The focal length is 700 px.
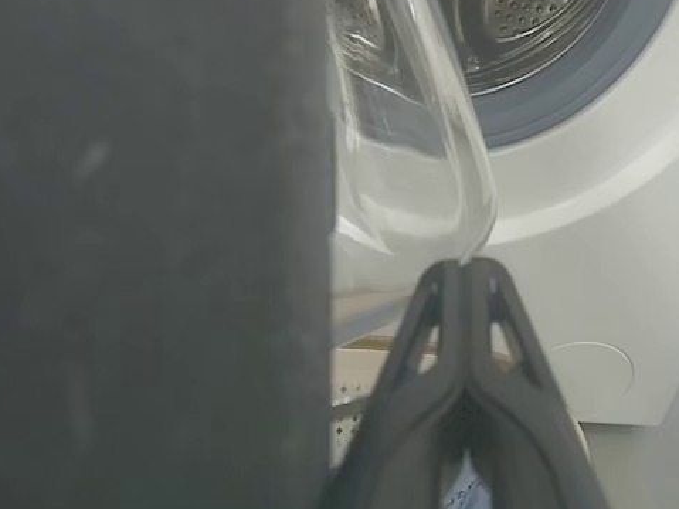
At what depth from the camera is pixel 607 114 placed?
0.483 meters

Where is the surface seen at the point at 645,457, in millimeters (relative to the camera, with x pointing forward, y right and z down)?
(663, 293, 198)

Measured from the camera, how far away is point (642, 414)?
0.654 meters

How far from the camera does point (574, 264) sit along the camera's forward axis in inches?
21.60

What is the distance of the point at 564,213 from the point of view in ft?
1.725

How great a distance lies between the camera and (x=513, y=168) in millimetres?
518

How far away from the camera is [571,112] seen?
19.19 inches

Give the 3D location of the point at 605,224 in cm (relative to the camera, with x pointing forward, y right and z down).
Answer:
(52.3, 20.6, -2.0)

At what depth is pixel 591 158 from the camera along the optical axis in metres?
0.505

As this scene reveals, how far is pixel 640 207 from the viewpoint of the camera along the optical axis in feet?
1.676

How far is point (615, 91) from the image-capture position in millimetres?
472
